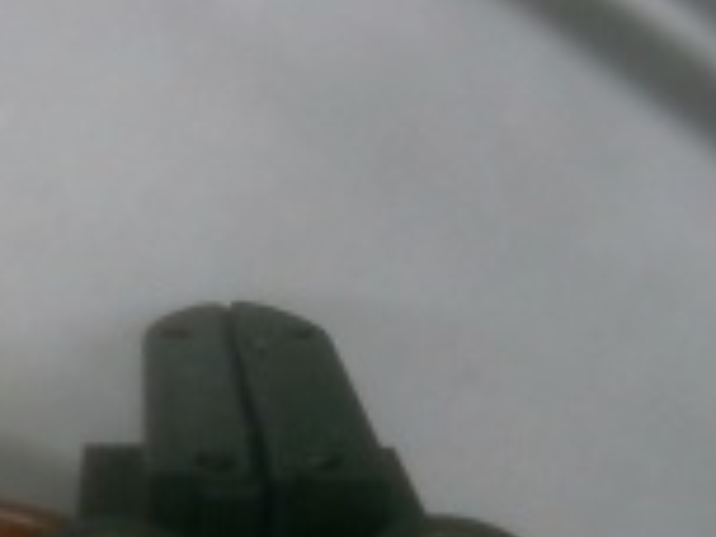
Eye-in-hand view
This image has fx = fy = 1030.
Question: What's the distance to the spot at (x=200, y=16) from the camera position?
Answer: Approx. 4.4 inches.

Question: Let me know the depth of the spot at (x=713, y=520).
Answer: Approx. 4.8 inches.

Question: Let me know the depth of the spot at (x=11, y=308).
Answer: Approx. 4.2 inches.

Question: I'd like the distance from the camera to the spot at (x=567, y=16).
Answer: Approx. 4.8 inches.

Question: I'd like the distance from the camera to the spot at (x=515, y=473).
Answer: Approx. 4.7 inches.

